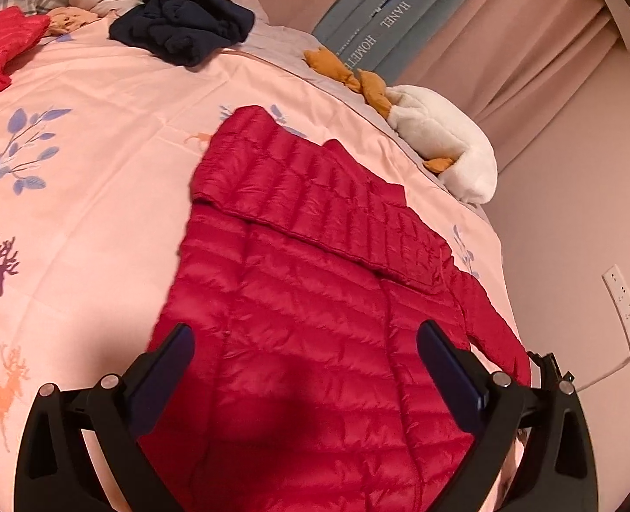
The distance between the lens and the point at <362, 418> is 18.1 cm.
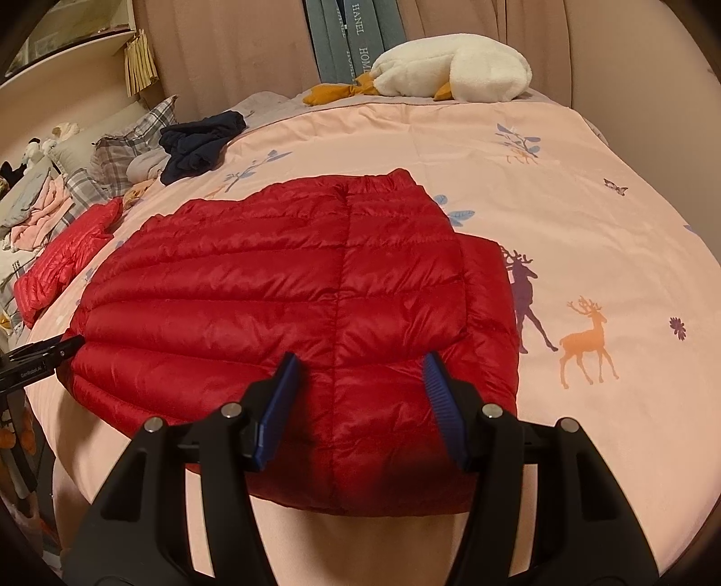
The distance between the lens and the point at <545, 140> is 44.5 cm.
